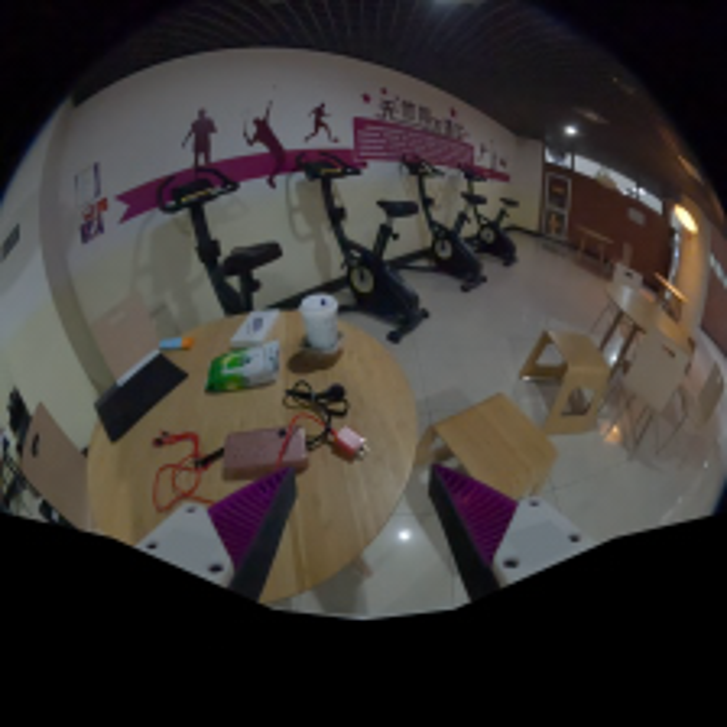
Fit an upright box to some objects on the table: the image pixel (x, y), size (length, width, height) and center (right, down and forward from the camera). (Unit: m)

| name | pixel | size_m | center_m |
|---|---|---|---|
| black cable | [329, 404] | [0.176, 0.117, 0.030] | [-0.097, 0.086, 0.581] |

